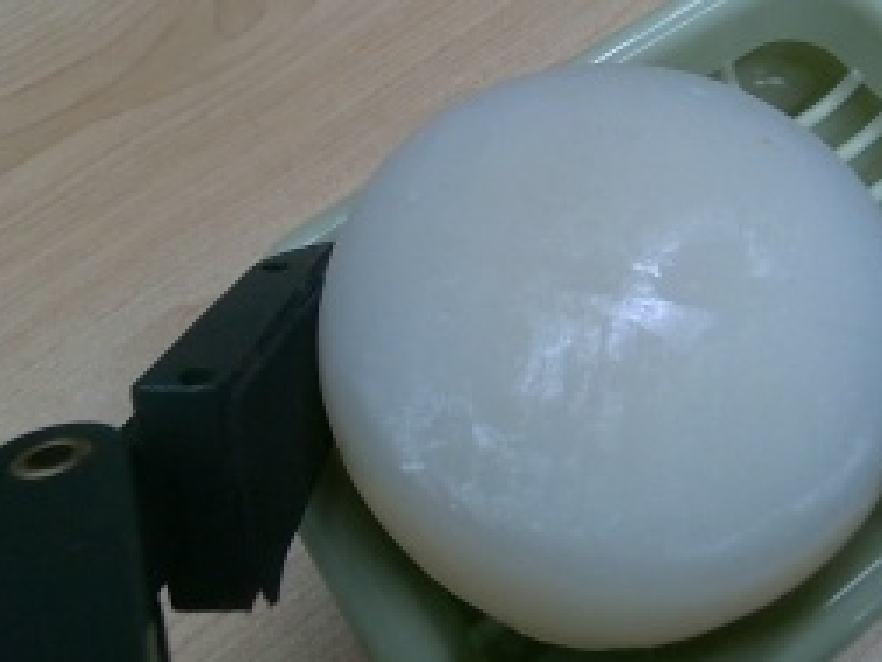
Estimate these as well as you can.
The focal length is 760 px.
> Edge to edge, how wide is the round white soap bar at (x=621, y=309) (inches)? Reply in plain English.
Close to 2.2 inches.
